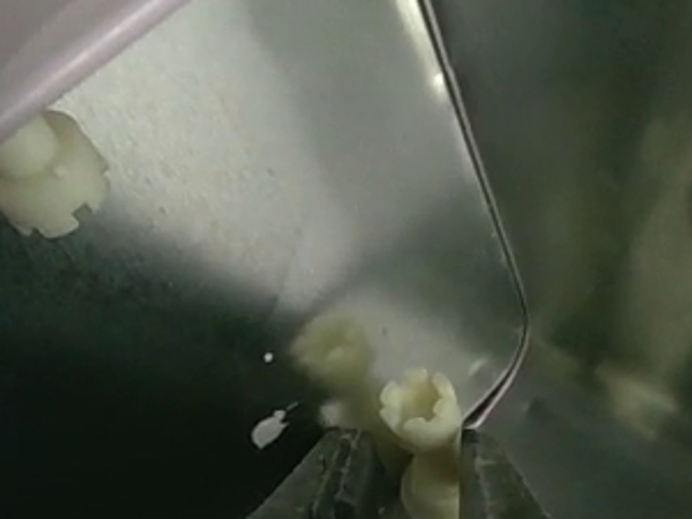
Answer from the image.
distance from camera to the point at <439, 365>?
0.161 meters.
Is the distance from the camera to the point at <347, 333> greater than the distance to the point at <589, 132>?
Yes.
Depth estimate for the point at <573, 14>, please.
0.111 meters.
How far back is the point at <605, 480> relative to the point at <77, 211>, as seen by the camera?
0.040 meters.
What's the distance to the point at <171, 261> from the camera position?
0.122 meters.
